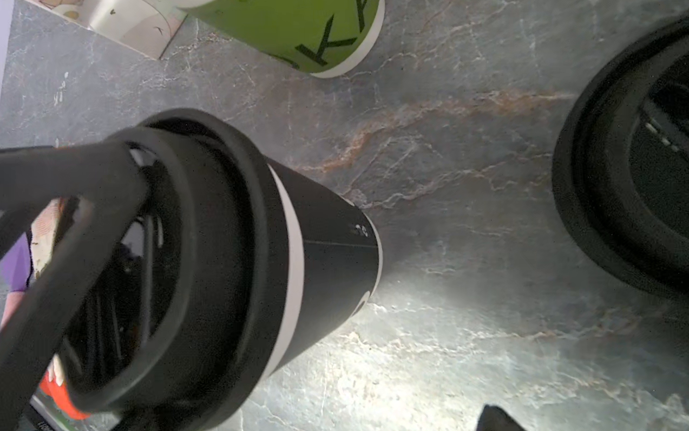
camera range to the black paper cup near (297, 254) - 4 inches
camera range to the point at (120, 75) - 12 inches
camera range to the point at (333, 397) - 8 inches
camera range to the point at (455, 60) - 7 inches
camera range to the point at (425, 370) - 7 inches
